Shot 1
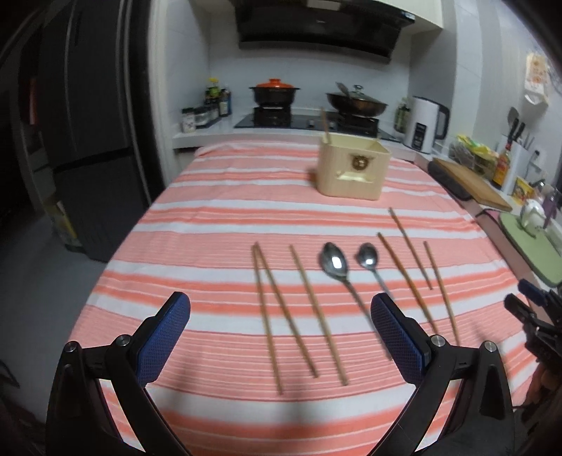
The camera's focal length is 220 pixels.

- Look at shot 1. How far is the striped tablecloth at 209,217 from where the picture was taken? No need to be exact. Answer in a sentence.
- Measured from the camera, the striped tablecloth at 209,217 is 0.42 metres away.
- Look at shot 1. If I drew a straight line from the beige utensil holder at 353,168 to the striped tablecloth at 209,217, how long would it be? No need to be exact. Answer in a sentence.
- The beige utensil holder at 353,168 and the striped tablecloth at 209,217 are 0.33 metres apart.
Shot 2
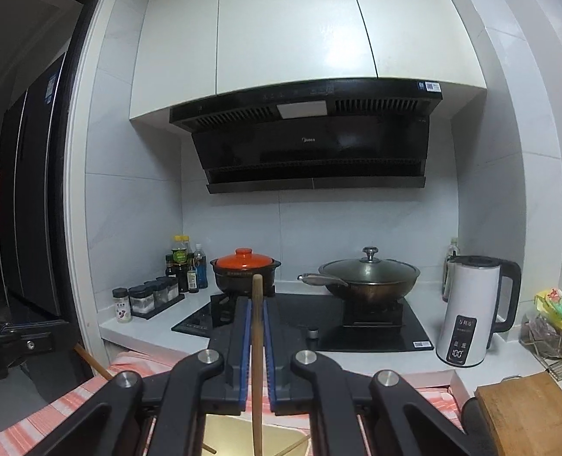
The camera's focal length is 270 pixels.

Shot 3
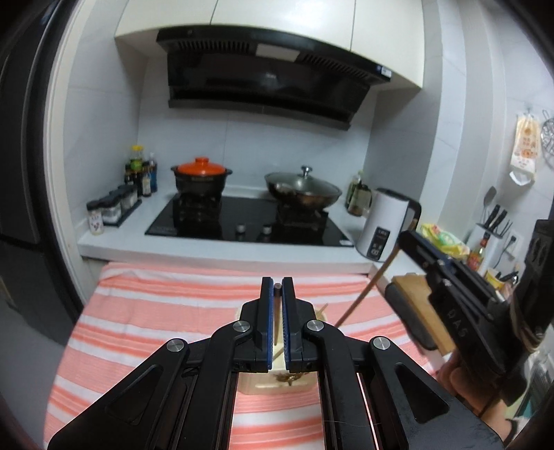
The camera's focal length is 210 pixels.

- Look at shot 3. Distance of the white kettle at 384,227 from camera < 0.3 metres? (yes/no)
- No
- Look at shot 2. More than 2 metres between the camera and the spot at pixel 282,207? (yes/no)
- No
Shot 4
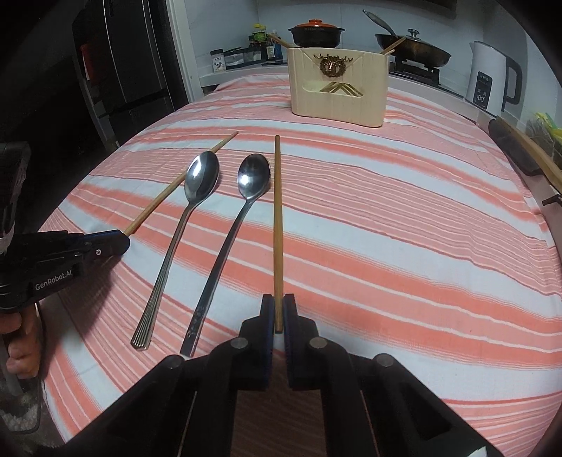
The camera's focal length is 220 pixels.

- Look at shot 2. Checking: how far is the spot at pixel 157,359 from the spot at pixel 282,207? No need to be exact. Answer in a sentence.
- The spot at pixel 282,207 lies at a distance from the spot at pixel 157,359 of about 0.77 metres.
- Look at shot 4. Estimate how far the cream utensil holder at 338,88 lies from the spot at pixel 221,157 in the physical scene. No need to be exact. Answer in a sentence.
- distance from the spot at pixel 221,157 to the cream utensil holder at 338,88 is roughly 0.21 metres
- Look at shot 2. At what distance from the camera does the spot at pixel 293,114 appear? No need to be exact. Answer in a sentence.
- The camera's distance to the spot at pixel 293,114 comes out to 0.85 metres.
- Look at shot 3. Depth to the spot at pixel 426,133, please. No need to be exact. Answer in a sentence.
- Seen from the camera, the spot at pixel 426,133 lies at a depth of 0.66 metres.
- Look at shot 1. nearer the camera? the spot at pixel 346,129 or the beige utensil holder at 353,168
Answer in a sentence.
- Of the beige utensil holder at 353,168 and the spot at pixel 346,129, the one nearer the lens is the beige utensil holder at 353,168.
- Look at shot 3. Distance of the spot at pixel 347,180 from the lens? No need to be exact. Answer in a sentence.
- Along the camera's viewing axis, the spot at pixel 347,180 is 1.18 metres out.
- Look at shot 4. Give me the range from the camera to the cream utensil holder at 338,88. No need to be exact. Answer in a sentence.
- The cream utensil holder at 338,88 sits 0.26 metres from the camera.
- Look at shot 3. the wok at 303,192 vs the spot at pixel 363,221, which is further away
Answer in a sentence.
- When the wok at 303,192 and the spot at pixel 363,221 are compared by camera distance, the farther is the spot at pixel 363,221.
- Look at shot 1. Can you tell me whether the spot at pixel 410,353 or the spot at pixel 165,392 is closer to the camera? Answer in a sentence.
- In the depth comparison of the spot at pixel 410,353 and the spot at pixel 165,392, the closer one is the spot at pixel 410,353.
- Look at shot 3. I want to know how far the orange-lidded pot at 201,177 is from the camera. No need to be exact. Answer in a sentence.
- Measured from the camera, the orange-lidded pot at 201,177 is 0.71 metres away.
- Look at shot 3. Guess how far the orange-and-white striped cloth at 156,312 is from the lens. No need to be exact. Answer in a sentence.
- The depth of the orange-and-white striped cloth at 156,312 is 0.43 metres.
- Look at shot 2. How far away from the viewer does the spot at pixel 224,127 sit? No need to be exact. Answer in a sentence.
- Relative to the camera, the spot at pixel 224,127 sits at a depth of 0.92 metres.
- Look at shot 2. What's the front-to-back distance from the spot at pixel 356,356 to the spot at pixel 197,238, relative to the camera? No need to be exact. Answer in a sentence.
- The spot at pixel 197,238 is more remote from the camera than the spot at pixel 356,356 by 0.65 metres.
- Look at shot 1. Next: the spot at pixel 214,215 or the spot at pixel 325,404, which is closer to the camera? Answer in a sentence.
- Between the spot at pixel 214,215 and the spot at pixel 325,404, the lens is nearest to the spot at pixel 325,404.
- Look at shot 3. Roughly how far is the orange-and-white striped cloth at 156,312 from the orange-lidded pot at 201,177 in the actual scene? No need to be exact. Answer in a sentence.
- Taking depth into account, the orange-and-white striped cloth at 156,312 and the orange-lidded pot at 201,177 are 0.48 metres apart.
